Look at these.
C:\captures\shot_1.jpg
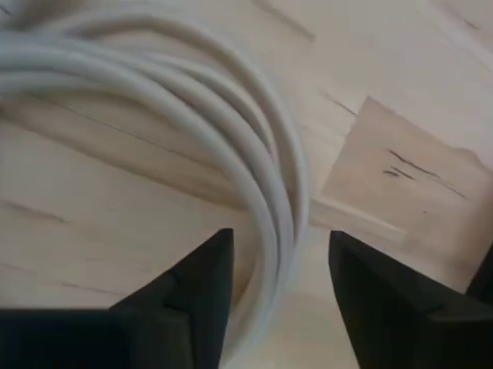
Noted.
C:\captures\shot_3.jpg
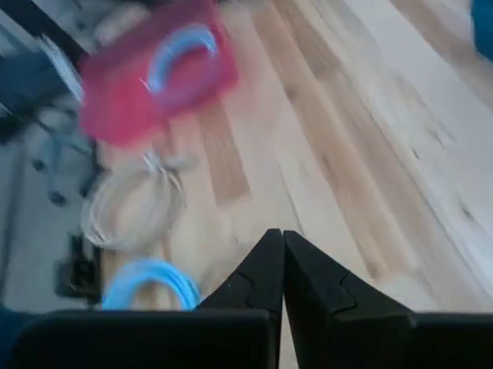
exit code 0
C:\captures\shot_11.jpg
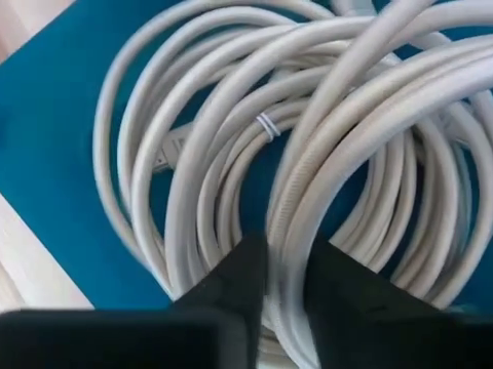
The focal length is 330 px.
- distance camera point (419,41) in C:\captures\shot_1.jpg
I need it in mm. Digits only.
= 134
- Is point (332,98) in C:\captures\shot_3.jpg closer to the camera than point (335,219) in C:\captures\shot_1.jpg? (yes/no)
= No.
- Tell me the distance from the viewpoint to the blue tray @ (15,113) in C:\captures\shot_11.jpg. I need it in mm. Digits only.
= 141
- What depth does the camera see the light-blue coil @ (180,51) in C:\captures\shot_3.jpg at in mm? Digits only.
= 576
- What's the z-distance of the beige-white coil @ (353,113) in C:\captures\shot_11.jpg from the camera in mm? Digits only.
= 93
